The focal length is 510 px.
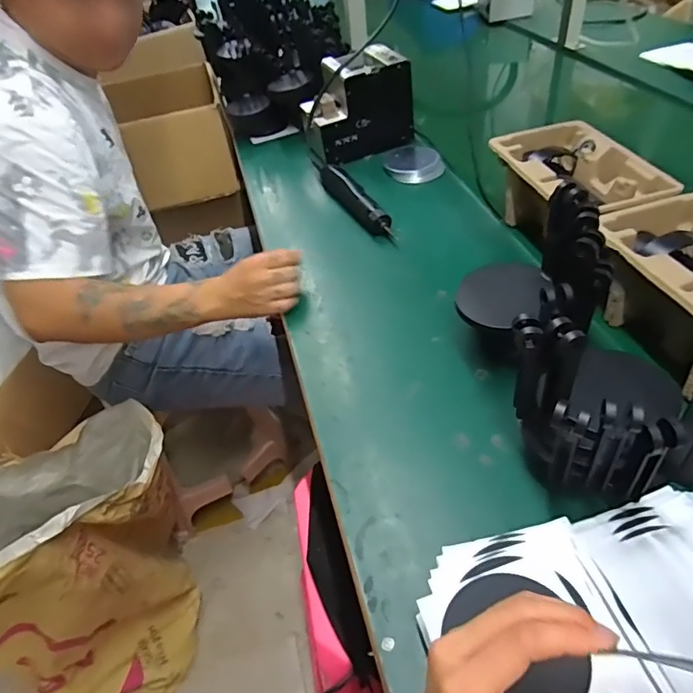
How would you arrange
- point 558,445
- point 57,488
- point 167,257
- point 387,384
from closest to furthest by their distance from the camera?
point 558,445, point 387,384, point 57,488, point 167,257

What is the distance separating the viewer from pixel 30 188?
617 millimetres

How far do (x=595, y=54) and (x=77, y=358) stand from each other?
51.31 inches

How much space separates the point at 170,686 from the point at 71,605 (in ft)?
1.19

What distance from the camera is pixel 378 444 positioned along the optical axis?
1.713 feet

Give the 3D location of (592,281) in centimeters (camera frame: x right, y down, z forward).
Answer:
(24.1, -6.4, 49.6)

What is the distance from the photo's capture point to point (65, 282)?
2.086 feet

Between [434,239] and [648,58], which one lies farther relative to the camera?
[648,58]

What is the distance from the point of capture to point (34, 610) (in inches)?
30.89

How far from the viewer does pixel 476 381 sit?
557 millimetres

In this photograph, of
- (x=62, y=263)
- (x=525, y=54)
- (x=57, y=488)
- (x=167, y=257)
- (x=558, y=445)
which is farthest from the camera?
(x=525, y=54)

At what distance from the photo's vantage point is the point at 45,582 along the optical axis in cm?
72.8

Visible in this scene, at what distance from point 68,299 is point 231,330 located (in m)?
0.28

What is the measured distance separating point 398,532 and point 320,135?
0.71m

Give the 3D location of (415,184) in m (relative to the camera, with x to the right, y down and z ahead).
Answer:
(0.118, -0.281, 0.874)

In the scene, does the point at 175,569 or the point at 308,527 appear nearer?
the point at 308,527

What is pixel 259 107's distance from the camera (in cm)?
104.6

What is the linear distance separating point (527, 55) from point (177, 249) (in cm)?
120.3

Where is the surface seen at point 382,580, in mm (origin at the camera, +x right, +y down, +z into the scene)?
(30, 194, 420)

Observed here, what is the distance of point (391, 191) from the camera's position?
0.86 meters

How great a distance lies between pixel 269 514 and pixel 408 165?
0.85m

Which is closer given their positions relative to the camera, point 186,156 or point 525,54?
point 186,156

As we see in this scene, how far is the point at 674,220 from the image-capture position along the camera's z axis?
22.81 inches
